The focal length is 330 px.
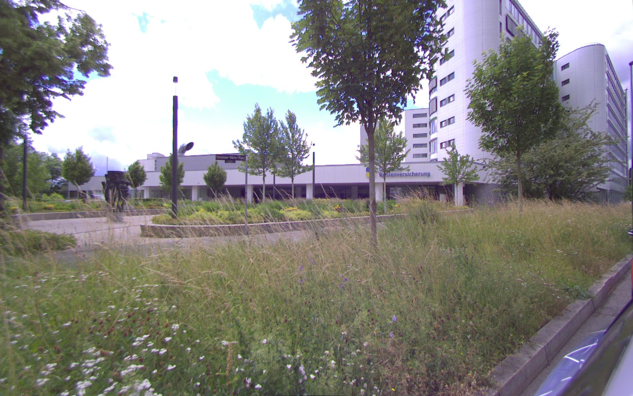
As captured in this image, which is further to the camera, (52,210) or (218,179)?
(218,179)

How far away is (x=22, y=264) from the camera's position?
4.98m

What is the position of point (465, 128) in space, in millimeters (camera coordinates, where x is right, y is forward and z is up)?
(21857, 46791, 9037)

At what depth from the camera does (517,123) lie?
10.9m

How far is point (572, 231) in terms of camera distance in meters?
7.62

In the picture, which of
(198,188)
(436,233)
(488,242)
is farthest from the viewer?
(198,188)

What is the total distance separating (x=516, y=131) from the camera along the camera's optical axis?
35.1 feet

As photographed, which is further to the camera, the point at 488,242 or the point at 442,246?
the point at 442,246

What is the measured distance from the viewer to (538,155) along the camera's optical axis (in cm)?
1770

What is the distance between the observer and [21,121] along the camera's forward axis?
9620 millimetres

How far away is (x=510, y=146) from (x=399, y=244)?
815 cm

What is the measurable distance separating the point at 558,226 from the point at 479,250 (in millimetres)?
2600

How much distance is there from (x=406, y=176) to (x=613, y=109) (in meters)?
59.5

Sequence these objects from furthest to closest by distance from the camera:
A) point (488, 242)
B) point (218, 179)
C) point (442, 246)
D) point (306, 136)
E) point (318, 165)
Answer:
1. point (318, 165)
2. point (218, 179)
3. point (306, 136)
4. point (442, 246)
5. point (488, 242)

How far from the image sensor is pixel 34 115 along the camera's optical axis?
34.7 ft

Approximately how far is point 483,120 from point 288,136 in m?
13.1

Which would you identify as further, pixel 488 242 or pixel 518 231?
pixel 518 231

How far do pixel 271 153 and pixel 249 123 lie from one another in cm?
226

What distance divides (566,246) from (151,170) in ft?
188

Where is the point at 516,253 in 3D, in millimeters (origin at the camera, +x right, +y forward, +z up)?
(3834, 6144, -1063)

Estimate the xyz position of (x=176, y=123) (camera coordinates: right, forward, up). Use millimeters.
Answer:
(-5621, 13603, 2807)

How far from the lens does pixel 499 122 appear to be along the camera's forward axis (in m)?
11.3

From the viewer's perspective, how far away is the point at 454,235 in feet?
24.3
